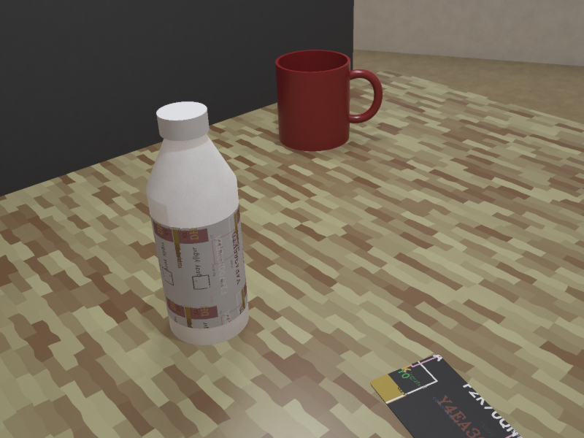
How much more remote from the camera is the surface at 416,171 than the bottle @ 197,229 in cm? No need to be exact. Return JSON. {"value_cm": 26}
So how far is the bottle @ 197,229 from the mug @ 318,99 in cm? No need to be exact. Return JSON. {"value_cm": 32}
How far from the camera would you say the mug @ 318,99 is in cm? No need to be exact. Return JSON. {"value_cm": 66}
